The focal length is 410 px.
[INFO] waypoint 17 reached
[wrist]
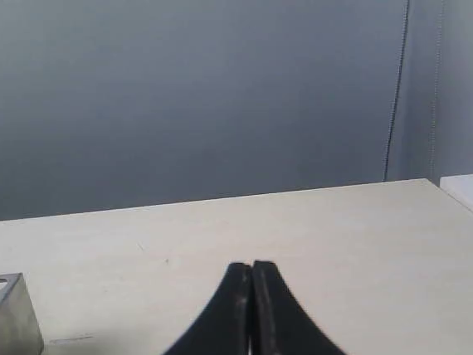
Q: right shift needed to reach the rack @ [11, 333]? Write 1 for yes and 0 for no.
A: 0
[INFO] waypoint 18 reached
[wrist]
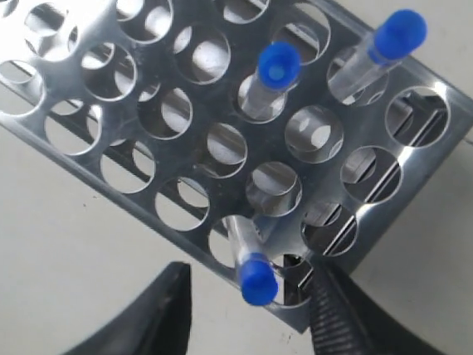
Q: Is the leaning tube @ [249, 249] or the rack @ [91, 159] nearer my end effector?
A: the leaning tube
